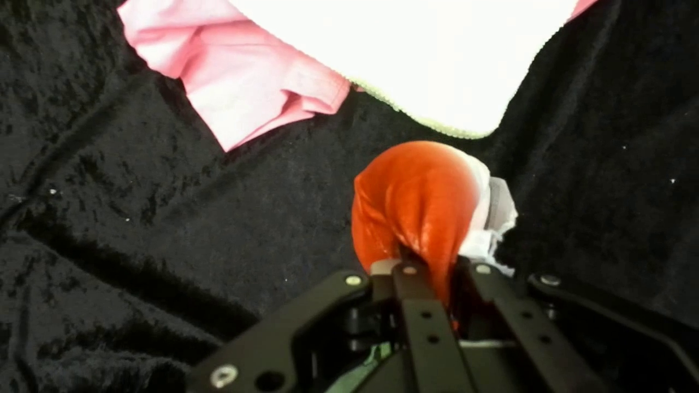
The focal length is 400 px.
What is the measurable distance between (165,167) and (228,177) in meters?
0.053

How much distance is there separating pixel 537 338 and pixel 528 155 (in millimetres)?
158

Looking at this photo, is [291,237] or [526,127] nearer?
[526,127]

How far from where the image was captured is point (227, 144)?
10.63 inches

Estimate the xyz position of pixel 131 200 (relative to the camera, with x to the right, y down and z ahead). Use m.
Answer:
(-0.165, 0.001, 0.301)

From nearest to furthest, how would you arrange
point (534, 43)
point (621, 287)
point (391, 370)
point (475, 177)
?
point (391, 370)
point (475, 177)
point (534, 43)
point (621, 287)

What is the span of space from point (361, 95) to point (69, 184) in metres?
0.244

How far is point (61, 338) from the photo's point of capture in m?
0.336

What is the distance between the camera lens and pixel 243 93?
26.1 cm

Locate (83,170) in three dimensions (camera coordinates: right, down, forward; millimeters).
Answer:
(-207, -22, 310)

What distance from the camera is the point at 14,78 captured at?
12.59 inches

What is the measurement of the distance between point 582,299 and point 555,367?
0.041 metres

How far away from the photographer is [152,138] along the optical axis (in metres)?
0.291

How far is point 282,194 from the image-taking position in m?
0.268

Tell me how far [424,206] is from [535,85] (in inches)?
4.98

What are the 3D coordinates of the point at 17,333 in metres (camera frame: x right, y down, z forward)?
(-0.290, 0.117, 0.349)

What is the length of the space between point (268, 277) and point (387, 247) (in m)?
0.147

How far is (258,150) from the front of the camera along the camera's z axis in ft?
0.876

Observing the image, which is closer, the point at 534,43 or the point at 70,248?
the point at 534,43

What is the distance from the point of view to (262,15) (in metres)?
0.215

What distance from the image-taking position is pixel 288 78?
0.749 feet

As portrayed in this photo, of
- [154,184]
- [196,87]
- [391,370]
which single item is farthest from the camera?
[154,184]

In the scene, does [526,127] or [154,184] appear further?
[154,184]
